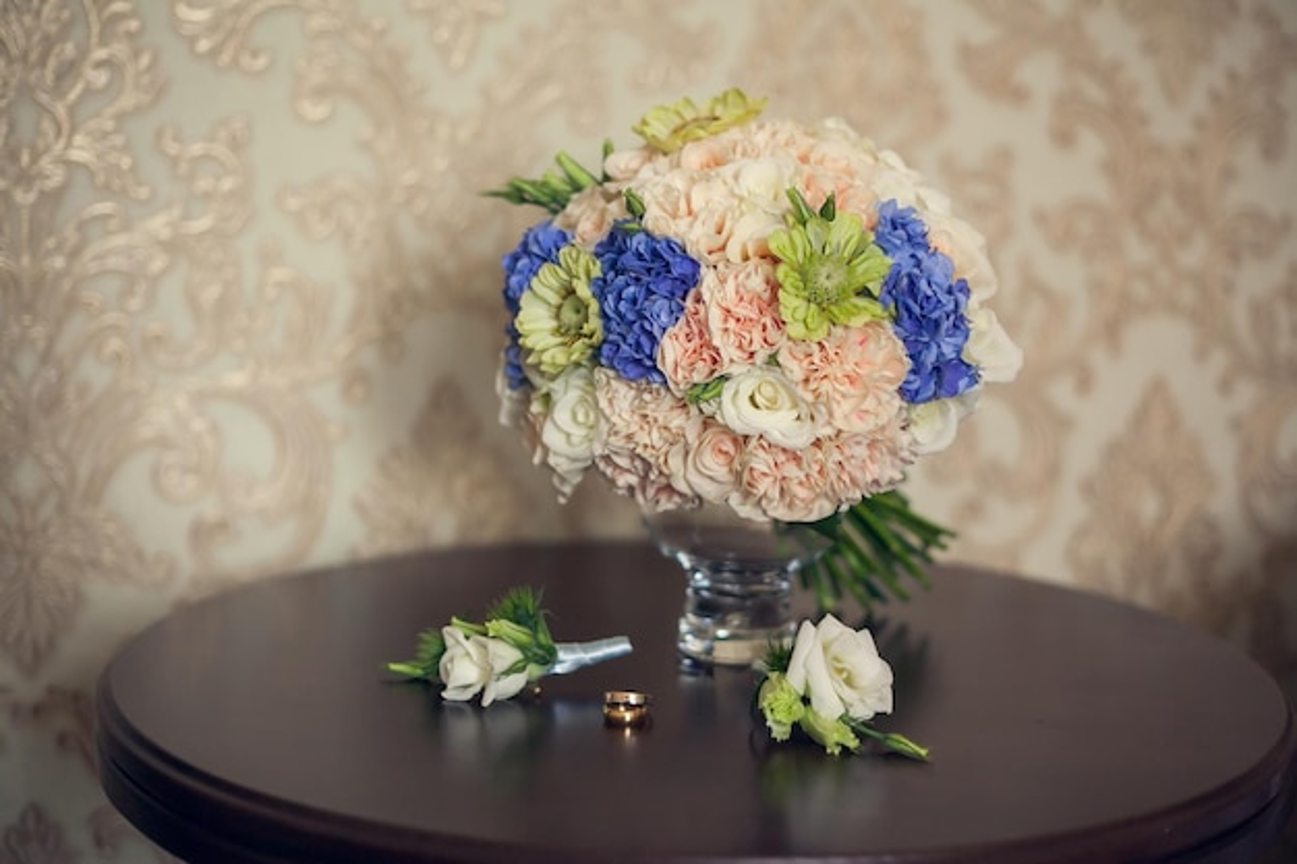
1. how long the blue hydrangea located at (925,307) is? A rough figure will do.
Approximately 9 centimeters.
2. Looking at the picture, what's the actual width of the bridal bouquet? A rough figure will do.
Approximately 24 centimeters.
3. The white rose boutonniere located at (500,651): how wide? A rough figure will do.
Approximately 4 centimeters.
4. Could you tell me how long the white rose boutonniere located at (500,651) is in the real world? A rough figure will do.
Approximately 11 centimeters.
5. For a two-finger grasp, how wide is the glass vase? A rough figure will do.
Approximately 8 centimeters.
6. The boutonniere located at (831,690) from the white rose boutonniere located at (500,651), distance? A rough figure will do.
Approximately 16 centimeters.
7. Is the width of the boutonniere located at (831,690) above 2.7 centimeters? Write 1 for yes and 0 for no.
1
